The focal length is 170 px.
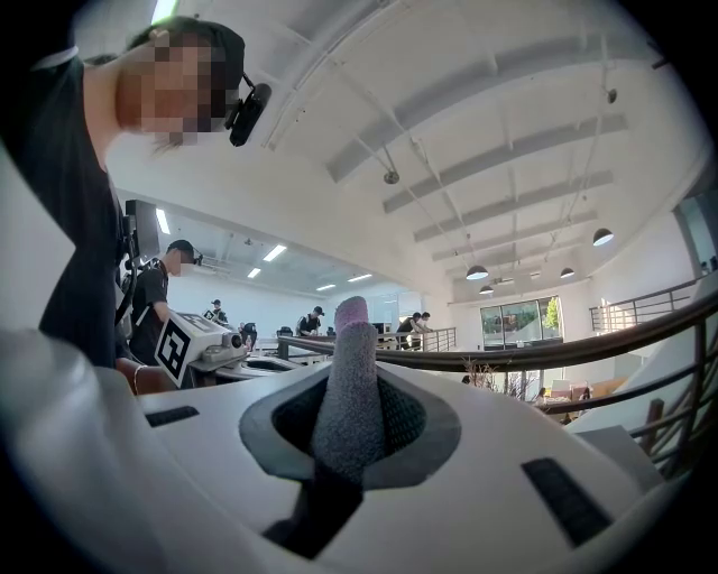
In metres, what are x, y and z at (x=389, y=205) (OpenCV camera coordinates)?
(0.820, -1.723, 3.668)

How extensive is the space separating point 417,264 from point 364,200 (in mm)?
2555

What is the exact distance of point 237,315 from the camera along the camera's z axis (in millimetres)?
5339

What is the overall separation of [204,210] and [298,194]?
127.5 cm

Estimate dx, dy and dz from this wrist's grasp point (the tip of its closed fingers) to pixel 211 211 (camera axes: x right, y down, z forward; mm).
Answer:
(-1474, -777, 1282)

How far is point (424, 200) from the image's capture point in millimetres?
3445

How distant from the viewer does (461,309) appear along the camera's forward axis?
6.014 meters

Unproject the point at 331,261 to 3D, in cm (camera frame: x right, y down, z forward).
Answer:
(-37.3, -31.6, 278.6)

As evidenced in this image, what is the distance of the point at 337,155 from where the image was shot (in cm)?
237.5

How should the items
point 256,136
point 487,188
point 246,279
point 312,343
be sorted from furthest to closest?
point 246,279 > point 487,188 > point 256,136 > point 312,343

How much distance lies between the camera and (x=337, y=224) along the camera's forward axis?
2.709 meters

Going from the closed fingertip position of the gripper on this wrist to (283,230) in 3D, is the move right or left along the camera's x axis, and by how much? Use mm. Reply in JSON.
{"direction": "left", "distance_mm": 881}

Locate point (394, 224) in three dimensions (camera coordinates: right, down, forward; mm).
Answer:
(1018, -1420, 4122)

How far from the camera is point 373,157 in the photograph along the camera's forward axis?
2.216m

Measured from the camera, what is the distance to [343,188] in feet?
9.586

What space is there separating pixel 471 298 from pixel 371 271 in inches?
201.81

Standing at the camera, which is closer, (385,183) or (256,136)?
(256,136)

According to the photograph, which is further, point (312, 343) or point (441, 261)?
point (441, 261)

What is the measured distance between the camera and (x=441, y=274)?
20.909ft

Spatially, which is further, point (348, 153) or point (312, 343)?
point (348, 153)

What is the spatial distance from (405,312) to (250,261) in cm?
591.0

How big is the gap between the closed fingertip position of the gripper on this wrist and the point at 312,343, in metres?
1.379

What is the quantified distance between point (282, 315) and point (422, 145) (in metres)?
6.346

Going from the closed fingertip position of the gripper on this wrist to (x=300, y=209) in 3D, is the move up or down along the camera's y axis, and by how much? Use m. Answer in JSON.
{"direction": "up", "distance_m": 1.063}

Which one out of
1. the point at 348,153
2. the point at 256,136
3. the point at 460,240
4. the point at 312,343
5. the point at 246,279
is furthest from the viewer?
the point at 246,279

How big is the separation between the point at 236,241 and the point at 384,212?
4.370m

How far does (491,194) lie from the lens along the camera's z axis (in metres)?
2.986
